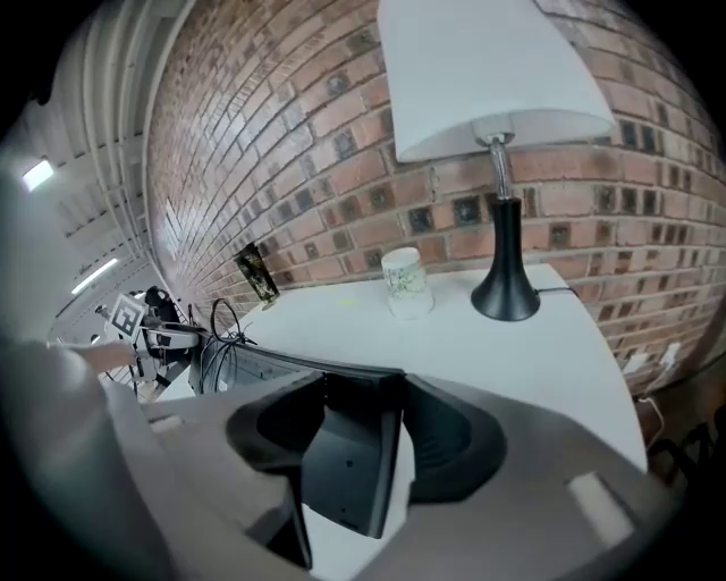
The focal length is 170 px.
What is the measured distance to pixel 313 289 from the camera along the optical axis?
0.487 metres

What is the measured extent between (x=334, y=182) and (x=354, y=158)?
0.212 feet

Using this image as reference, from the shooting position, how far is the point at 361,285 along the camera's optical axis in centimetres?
40.1

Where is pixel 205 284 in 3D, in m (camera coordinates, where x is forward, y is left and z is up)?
(1.105, 1.300, 0.039)

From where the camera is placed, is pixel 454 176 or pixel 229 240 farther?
pixel 229 240

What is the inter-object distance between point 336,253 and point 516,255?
356mm

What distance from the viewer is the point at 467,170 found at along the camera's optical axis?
214 mm

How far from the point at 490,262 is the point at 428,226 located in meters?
0.135

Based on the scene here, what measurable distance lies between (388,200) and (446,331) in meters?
0.245

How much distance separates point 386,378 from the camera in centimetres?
9.4

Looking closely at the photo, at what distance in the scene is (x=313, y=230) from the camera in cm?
40.0

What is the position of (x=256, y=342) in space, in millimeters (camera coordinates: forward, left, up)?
(340, 243, -120)

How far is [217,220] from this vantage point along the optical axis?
563 mm

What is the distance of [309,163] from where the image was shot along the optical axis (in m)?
0.308

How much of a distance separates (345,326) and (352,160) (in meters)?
0.304

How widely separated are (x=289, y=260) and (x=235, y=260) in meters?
0.183

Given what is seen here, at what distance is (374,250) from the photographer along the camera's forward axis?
36.4 cm

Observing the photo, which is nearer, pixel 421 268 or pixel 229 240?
pixel 421 268

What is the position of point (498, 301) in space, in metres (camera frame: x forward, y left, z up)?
(0.181, -0.167, -0.015)

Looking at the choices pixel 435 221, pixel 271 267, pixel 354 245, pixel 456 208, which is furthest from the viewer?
pixel 271 267

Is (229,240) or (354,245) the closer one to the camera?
(354,245)

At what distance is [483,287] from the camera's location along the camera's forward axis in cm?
20.6

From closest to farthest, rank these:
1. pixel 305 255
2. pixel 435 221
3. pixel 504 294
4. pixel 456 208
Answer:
1. pixel 504 294
2. pixel 456 208
3. pixel 435 221
4. pixel 305 255
